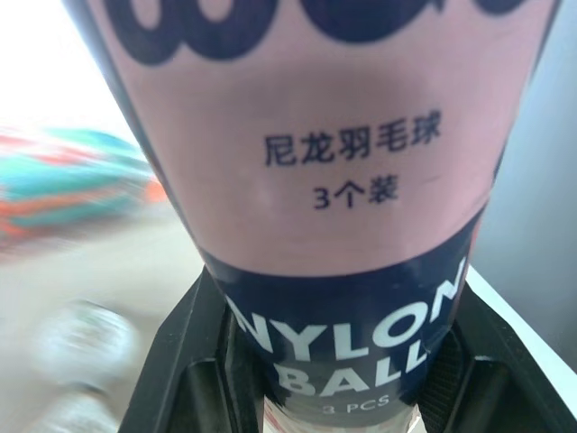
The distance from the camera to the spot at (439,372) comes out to 6 cm.
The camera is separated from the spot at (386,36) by 3 cm.
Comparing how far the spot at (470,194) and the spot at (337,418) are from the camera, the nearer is the spot at (470,194).
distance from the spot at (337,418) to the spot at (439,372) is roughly 2 cm
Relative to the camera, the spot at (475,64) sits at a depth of 3 cm.
